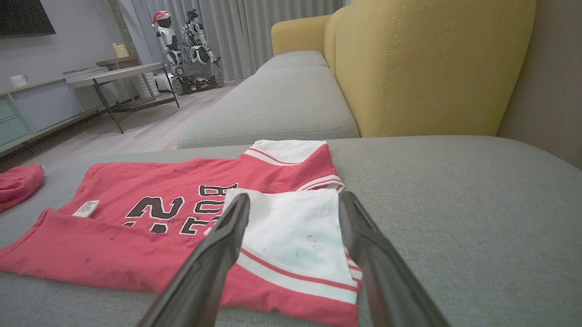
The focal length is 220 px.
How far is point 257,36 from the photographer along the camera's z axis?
3.303 metres

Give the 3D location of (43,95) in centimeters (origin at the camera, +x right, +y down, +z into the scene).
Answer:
(-206.5, -72.2, 175.4)

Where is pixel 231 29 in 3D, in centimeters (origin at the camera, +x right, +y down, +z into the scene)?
(-88.1, -226.0, 327.1)

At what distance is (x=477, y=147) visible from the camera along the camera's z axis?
37.5cm

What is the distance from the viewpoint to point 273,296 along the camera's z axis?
0.181 m

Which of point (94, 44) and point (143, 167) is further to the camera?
point (94, 44)

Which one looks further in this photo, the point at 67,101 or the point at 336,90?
the point at 67,101

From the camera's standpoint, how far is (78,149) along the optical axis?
1.720 m

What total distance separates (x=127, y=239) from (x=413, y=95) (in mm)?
575

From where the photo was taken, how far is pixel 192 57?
3091 mm

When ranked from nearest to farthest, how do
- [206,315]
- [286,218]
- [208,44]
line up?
[206,315] < [286,218] < [208,44]

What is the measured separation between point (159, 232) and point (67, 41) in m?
3.370

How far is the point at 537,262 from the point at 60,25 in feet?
12.145

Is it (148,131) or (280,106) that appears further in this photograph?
(148,131)

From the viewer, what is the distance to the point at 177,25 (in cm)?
327.6

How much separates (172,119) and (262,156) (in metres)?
2.080

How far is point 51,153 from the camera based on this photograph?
1734 mm

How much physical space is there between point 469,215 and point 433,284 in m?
0.105

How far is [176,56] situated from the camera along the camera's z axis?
3189 mm

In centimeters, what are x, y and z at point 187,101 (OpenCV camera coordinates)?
(-123.2, -94.8, 263.4)

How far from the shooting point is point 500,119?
50.5cm

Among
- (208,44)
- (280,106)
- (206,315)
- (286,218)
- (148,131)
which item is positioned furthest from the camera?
(208,44)

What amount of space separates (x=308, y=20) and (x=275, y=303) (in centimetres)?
297.0
